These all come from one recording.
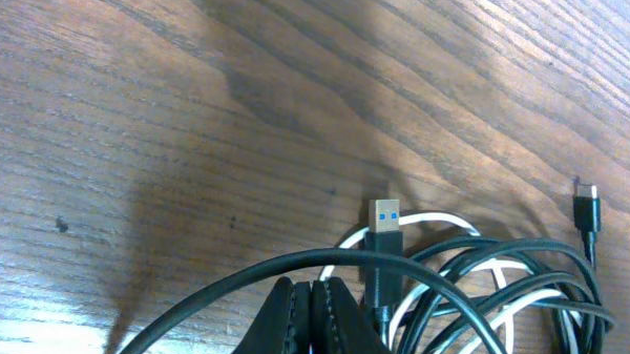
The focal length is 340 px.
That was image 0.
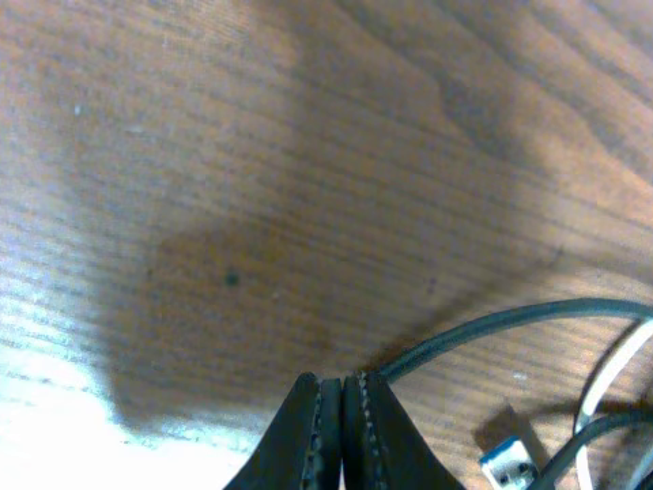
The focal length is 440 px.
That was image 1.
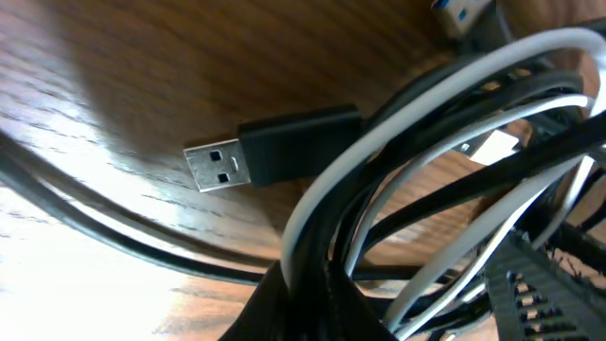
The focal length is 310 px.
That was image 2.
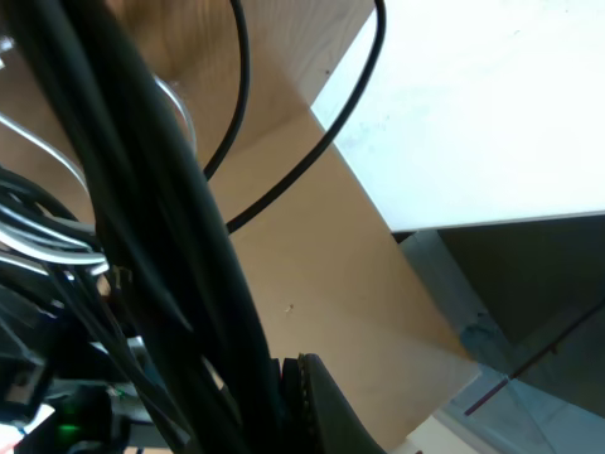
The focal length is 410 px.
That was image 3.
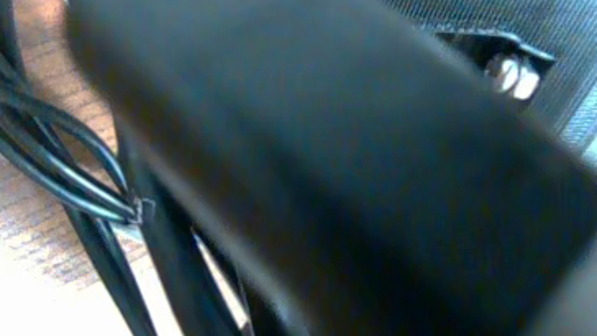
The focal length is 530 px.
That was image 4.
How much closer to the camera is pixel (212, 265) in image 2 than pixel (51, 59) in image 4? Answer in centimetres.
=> 6.7 cm
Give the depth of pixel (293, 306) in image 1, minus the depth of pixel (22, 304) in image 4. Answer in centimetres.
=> -6.1 cm
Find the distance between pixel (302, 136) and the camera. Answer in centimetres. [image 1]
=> Around 10.0 cm
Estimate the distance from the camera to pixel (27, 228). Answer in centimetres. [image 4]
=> Around 16.5 cm
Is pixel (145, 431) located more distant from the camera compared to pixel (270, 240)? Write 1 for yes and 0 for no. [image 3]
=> 0
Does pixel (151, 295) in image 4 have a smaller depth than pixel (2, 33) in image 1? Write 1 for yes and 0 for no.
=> 0
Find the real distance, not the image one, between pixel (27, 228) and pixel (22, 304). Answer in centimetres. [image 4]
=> Around 2.3 cm
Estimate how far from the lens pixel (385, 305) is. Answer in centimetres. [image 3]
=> Around 96.0 cm
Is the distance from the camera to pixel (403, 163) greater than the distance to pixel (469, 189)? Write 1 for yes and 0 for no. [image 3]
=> 1
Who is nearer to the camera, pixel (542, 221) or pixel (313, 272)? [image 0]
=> Pixel (313, 272)
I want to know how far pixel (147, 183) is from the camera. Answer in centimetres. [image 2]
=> Around 8.2 cm
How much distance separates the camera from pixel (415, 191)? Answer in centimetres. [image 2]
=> Around 11.5 cm
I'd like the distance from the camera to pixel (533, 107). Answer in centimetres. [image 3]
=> Around 45.6 cm
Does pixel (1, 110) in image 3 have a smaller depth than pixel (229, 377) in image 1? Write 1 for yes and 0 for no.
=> 0
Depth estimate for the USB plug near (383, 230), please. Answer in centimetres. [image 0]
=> Around 13.3 cm
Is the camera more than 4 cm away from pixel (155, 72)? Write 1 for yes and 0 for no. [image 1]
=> 1
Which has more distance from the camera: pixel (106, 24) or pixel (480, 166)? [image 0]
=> Pixel (480, 166)
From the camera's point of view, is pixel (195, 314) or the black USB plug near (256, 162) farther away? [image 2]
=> Pixel (195, 314)
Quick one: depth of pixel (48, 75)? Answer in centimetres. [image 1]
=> Around 8.8 cm
